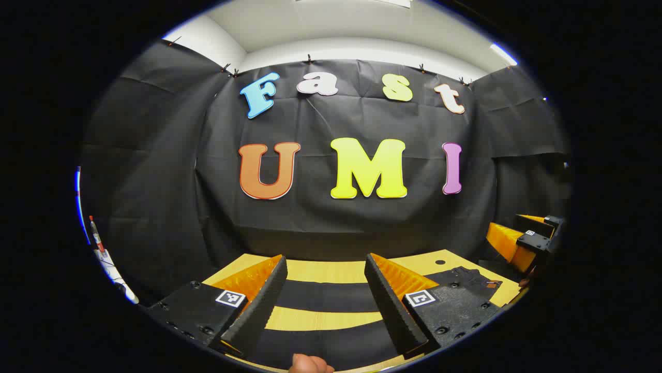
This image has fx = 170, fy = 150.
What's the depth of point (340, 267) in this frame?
65.3 cm.
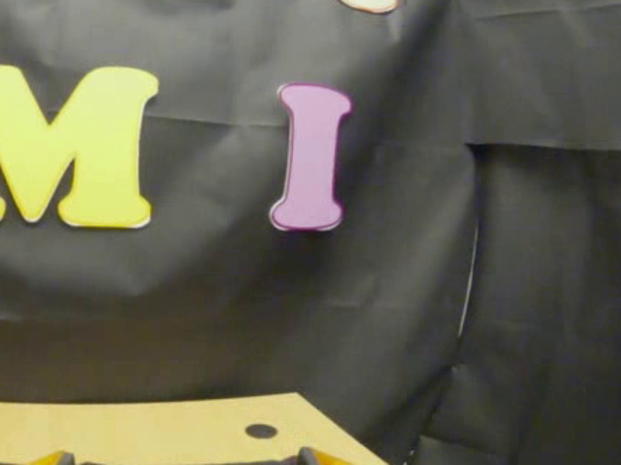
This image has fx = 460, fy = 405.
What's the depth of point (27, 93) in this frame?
58.9 cm.
